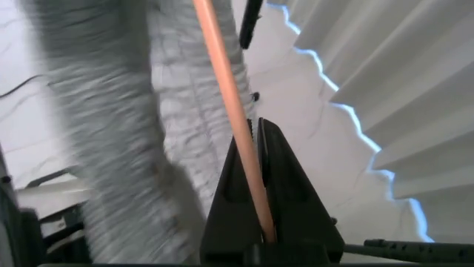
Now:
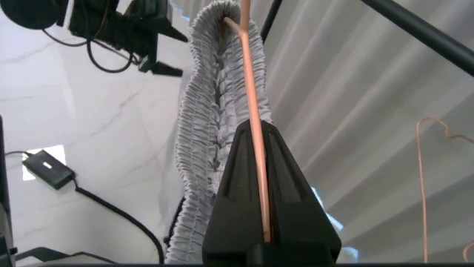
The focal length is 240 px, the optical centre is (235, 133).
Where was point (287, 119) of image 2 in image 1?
[328, 26]
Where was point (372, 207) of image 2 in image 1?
[422, 129]
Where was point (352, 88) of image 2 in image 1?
out of view
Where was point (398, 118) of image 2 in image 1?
out of view
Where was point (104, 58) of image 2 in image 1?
out of view
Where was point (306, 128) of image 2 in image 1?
[350, 36]
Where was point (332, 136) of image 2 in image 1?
[384, 43]
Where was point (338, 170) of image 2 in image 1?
[385, 87]
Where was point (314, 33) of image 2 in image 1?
out of view
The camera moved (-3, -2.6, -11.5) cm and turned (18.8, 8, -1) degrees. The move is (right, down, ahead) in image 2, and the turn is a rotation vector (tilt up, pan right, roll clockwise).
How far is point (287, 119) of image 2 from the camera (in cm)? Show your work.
In image 1: (328, 26)
Lens distortion: small
Corrected for the turn = (328, 26) rotated by (-18.8, -8, 1) degrees = (286, 115)
Disparity in y = 115 - 119 = -4 px, too small to triangulate
Estimated depth ≈ 156.3 cm
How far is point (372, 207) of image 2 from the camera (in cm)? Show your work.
In image 1: (422, 129)
Lens distortion: small
Corrected for the turn = (422, 129) rotated by (-18.8, -8, 1) degrees = (380, 210)
Disparity in x = 380 - 372 = 8 px, too small to triangulate
Estimated depth ≈ 116.1 cm
